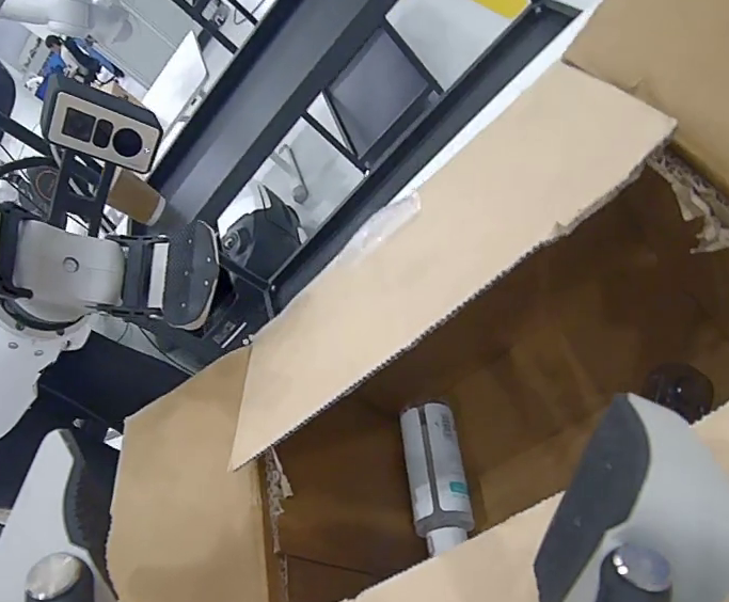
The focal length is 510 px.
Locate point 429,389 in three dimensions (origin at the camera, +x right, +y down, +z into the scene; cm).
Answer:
(5.1, 7.2, 40.1)

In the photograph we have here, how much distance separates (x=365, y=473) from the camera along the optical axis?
0.326 metres

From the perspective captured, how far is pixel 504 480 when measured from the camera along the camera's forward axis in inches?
13.25

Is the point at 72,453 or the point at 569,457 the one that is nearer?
the point at 72,453

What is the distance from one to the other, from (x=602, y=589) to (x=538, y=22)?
1098mm

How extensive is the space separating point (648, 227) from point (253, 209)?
128.1 centimetres

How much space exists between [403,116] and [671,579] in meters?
1.637

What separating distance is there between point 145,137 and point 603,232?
0.297m

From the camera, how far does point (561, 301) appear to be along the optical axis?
363mm

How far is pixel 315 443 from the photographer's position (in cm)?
30.9

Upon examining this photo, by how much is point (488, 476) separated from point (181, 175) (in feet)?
2.371

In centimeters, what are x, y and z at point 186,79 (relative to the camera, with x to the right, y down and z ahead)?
(-55.7, -68.1, 167.7)

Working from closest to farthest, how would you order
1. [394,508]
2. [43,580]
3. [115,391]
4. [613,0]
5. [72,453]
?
1. [43,580]
2. [72,453]
3. [613,0]
4. [394,508]
5. [115,391]

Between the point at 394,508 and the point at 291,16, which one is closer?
the point at 394,508

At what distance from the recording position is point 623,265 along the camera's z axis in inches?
13.65

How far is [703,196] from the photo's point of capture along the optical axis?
0.188 meters

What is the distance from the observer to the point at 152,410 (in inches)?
13.92

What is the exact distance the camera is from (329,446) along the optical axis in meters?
0.316

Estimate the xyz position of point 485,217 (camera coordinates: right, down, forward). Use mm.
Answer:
(53, -36, 234)

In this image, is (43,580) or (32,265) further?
(32,265)

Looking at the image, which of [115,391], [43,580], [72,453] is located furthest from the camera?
[115,391]

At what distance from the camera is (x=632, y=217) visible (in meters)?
0.326

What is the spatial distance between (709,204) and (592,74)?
0.292 feet
